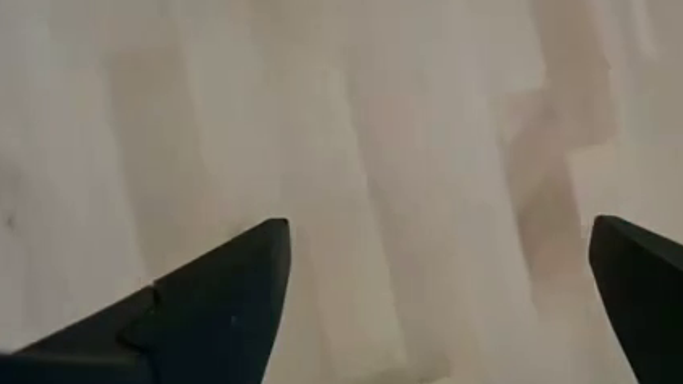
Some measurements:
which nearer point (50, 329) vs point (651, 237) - point (651, 237)
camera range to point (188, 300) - 3 inches
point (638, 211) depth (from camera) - 14 inches
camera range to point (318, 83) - 13 inches
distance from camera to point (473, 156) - 14 inches
